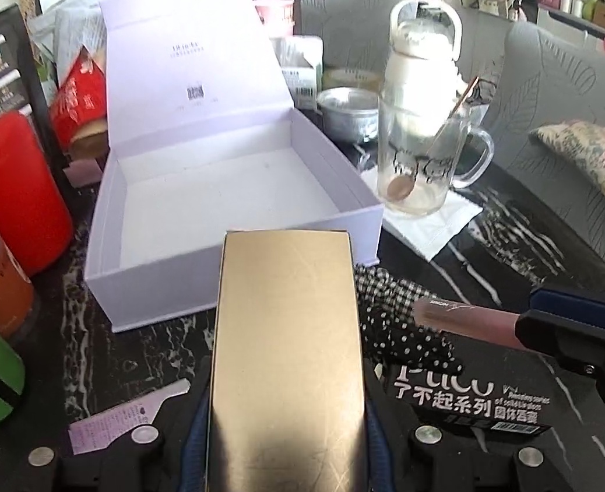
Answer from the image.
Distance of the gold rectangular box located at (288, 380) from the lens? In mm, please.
97

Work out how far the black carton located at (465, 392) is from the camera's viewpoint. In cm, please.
18.7

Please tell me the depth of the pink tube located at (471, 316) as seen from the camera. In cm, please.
14.9

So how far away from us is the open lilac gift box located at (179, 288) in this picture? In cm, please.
23.9

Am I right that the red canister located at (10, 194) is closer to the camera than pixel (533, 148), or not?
Yes

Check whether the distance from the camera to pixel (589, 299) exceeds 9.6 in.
No

